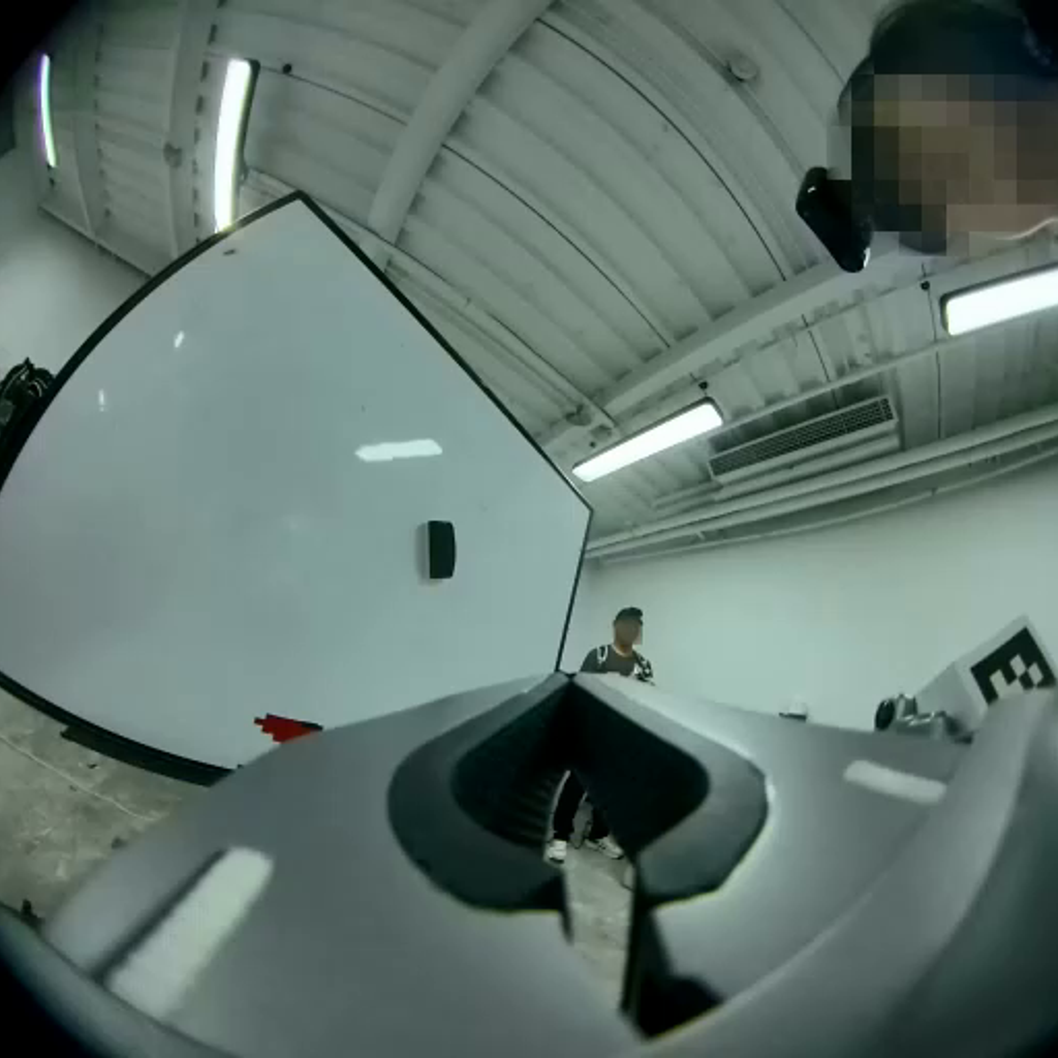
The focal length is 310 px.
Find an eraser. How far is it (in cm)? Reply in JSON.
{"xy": [439, 546], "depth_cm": 55.6}
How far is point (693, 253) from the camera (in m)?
1.12
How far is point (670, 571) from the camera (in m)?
2.73
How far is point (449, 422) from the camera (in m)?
0.60
